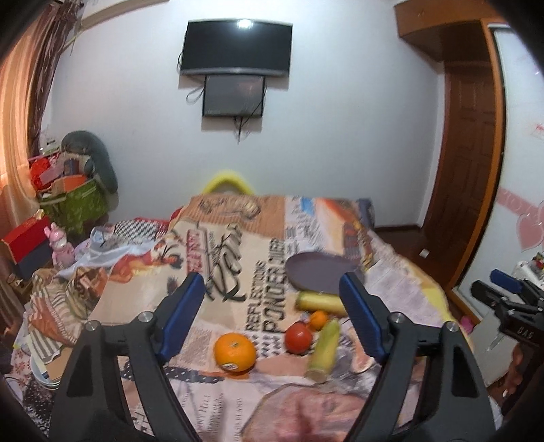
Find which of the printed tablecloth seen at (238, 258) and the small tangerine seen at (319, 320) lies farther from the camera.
printed tablecloth

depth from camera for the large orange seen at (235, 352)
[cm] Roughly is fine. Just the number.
24

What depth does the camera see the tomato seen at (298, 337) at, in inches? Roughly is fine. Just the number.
11

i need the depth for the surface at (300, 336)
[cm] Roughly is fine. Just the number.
28

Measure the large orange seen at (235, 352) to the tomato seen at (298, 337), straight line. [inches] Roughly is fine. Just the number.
4

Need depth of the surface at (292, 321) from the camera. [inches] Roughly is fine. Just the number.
14

